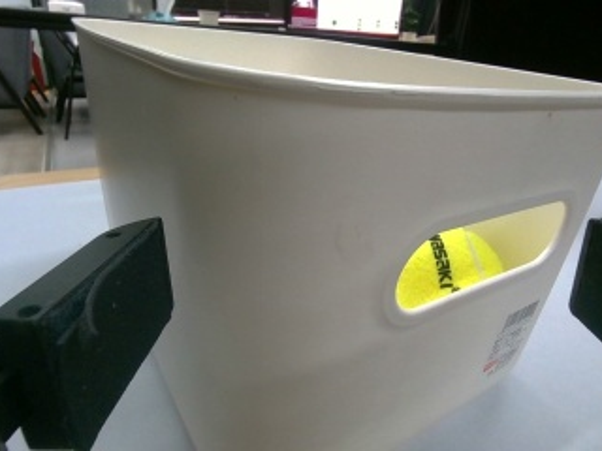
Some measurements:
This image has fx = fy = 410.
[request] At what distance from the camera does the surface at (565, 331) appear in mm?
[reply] 254 mm.
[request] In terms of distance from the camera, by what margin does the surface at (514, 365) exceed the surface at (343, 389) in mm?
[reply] 84 mm.
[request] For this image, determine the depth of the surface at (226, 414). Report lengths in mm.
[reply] 129 mm.
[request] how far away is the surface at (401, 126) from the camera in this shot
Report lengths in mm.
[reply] 89 mm.
